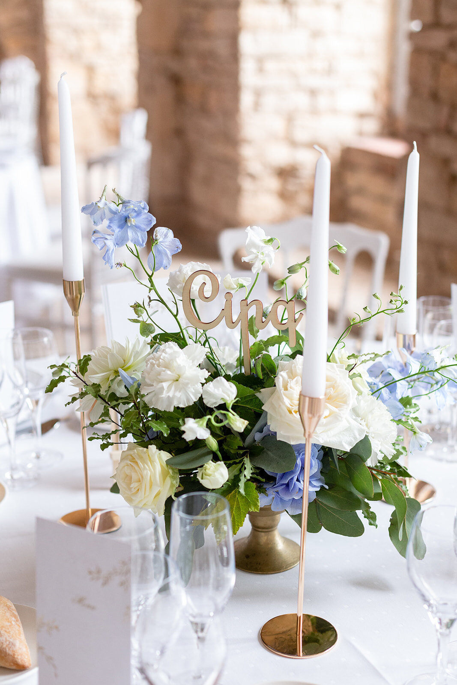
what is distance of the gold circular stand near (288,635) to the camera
Approx. 110.7 centimeters.

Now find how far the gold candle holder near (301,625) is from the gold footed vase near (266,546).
Approx. 13.7 centimeters.

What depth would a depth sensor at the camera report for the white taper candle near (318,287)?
Approx. 98.2 centimeters.

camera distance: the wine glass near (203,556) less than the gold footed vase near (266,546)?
Yes.

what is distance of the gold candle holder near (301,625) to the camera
Approx. 110.5 centimeters.

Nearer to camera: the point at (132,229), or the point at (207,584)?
The point at (207,584).

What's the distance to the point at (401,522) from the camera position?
Approx. 114.8 centimeters.

